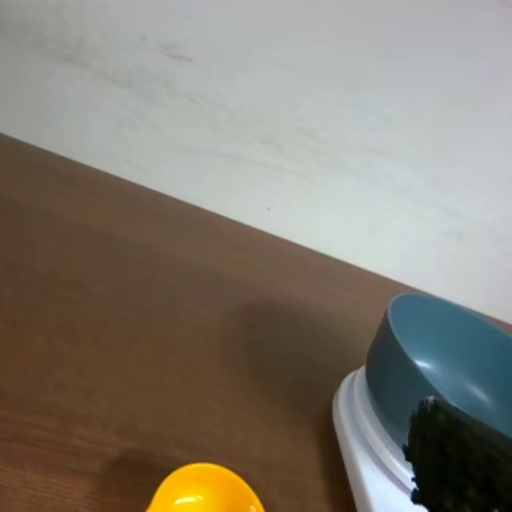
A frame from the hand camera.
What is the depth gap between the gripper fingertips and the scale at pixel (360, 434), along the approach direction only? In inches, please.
6.7
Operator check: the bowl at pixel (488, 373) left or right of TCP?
right
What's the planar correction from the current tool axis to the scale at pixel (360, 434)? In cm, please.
right: 11.3, down: 18.8
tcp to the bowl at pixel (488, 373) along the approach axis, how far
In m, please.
0.238
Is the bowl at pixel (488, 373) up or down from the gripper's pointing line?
down
